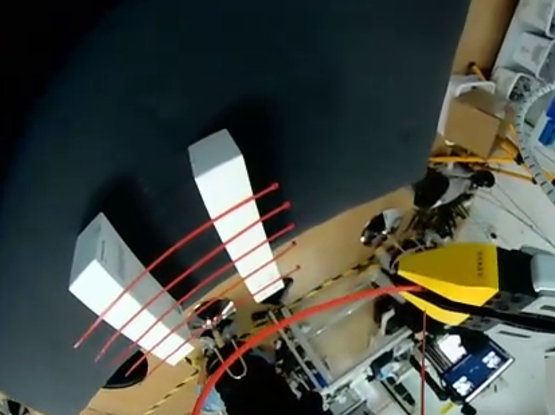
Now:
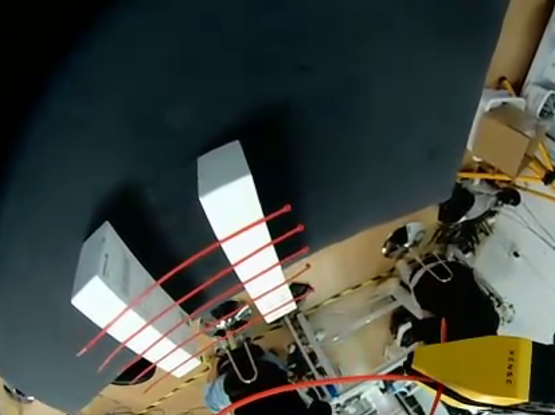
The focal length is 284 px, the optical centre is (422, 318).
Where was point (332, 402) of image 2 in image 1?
[322, 392]
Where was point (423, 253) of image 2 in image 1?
[402, 239]
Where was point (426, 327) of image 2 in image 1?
[409, 312]
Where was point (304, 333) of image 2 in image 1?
[289, 328]
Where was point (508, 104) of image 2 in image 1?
[478, 88]
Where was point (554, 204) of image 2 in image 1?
[528, 184]
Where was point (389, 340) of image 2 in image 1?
[373, 329]
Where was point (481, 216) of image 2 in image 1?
[457, 200]
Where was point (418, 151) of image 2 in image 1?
[392, 132]
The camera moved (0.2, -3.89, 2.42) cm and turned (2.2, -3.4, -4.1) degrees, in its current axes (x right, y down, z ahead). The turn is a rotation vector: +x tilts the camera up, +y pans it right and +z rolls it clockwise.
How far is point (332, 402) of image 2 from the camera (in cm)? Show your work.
Match in image 1: (322, 392)
Lens distortion: too large to triangulate
Depth by eye ≈ 173.0 cm
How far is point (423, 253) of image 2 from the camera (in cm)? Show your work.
Match in image 1: (402, 239)
Lens distortion: small
Without the rotation = (402, 239) rotated by (-2.2, 3.4, 4.1) degrees = (424, 250)
Shift in y = 250 - 253 = -3 px, too small to triangulate
Depth by eye ≈ 245.9 cm
